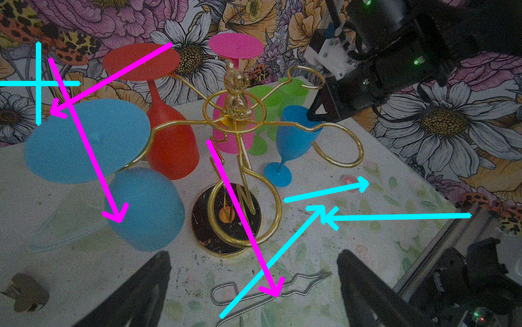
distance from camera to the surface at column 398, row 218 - 0.48m.
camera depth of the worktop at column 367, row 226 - 0.46m.
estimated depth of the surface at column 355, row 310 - 0.09m.
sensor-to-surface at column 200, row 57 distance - 0.59m.
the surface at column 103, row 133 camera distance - 0.14m.
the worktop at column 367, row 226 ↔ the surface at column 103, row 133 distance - 0.54m.
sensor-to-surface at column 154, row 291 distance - 0.08m.
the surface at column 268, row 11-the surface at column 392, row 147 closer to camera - The surface at column 268, row 11.
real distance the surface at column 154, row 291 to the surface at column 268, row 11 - 0.73m.
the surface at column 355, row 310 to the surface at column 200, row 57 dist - 0.66m.
